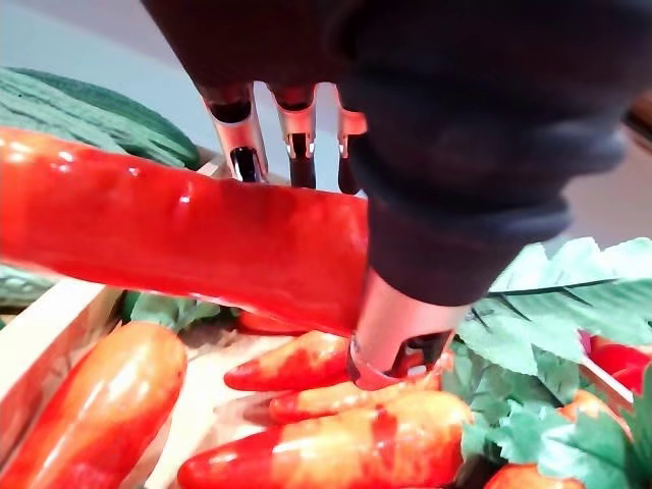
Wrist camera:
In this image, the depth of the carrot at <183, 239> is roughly 10.3 cm.
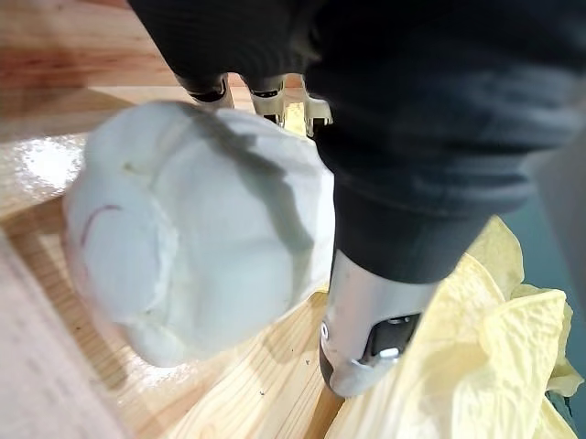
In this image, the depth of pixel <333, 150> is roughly 6.0 cm.
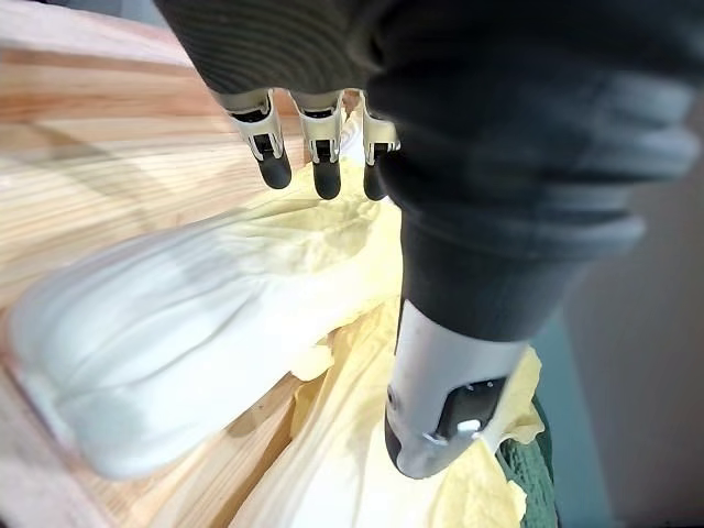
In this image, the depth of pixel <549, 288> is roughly 6.2 cm.
